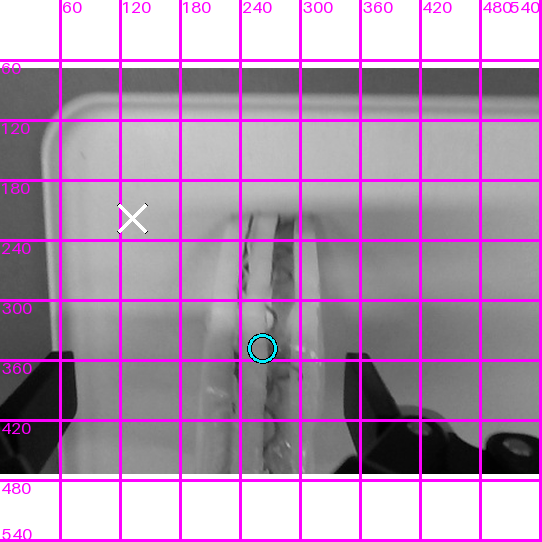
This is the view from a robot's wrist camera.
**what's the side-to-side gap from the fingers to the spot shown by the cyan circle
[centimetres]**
right: 1.8 centimetres

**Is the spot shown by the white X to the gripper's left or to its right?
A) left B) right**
A)

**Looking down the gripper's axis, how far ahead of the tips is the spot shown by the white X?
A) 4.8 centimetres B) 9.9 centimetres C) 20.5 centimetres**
B)

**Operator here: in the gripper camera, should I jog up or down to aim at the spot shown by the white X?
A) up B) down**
A)

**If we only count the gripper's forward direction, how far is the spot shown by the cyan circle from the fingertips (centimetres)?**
1.7 centimetres

